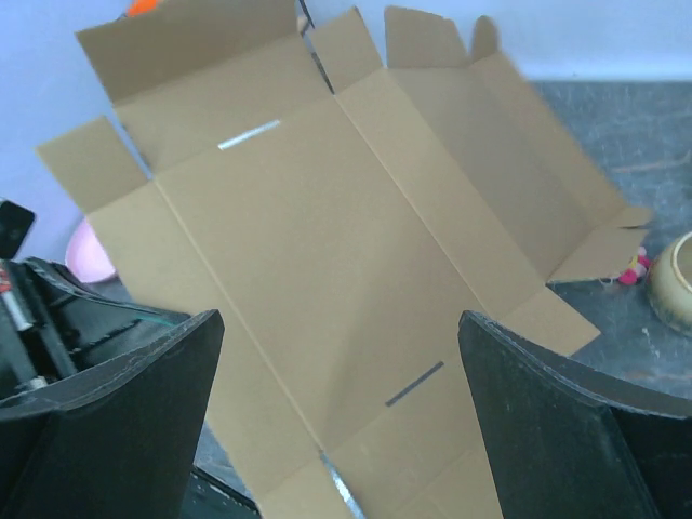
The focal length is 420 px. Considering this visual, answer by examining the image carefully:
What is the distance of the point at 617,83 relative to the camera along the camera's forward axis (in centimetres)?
60.4

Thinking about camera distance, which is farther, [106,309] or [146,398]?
[106,309]

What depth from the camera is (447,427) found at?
0.33 meters

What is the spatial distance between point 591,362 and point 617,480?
444mm

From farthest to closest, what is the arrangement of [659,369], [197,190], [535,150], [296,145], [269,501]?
[535,150], [659,369], [296,145], [197,190], [269,501]

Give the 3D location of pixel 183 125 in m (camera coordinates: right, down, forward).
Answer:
(-0.133, -0.112, 0.349)

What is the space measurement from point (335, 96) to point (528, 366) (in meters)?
0.35

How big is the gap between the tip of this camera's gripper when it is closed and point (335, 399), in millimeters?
193

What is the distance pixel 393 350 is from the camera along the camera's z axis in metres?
0.34

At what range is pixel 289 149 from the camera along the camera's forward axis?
1.209ft

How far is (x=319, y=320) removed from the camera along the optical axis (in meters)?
0.34

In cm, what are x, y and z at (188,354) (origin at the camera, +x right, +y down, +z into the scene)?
(-4.4, 2.6, 11.9)

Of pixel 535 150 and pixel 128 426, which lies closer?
pixel 128 426

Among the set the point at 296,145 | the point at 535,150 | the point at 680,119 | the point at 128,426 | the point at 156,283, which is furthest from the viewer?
the point at 680,119

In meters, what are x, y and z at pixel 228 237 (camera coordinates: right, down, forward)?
(-0.092, -0.019, 0.338)

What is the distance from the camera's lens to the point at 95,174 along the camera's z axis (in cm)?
31.9

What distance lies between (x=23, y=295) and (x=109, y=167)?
0.11m

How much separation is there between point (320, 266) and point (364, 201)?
2.80 inches

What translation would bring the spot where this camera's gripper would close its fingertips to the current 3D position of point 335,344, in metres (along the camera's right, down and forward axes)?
(-0.005, 0.045, 0.184)

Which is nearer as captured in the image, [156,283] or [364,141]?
[156,283]

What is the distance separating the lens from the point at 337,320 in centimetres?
33.8

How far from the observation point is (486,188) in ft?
1.36

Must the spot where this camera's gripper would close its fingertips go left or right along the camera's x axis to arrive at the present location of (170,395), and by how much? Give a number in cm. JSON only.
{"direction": "left", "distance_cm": 4.2}

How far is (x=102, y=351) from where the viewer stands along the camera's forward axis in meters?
0.30

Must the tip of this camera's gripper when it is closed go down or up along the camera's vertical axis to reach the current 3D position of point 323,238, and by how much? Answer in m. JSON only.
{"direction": "up", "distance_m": 0.039}

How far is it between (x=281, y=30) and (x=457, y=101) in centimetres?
20.0

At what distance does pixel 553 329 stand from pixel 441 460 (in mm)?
145
